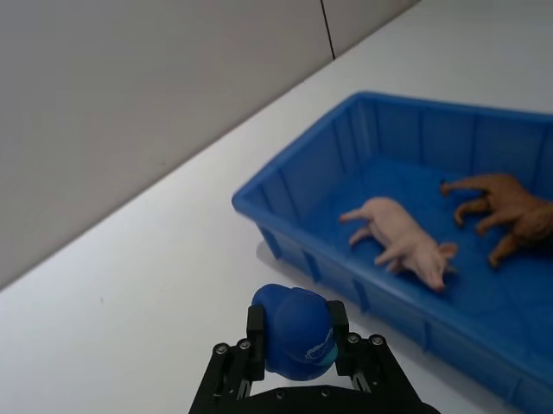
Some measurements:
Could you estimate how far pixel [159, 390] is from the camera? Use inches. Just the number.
9.5
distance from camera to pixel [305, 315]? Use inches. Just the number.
6.1
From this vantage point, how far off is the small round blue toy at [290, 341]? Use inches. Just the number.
6.0
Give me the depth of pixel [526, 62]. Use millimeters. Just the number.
413
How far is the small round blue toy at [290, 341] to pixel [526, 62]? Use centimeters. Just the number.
46.0
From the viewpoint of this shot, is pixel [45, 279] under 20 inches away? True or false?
True
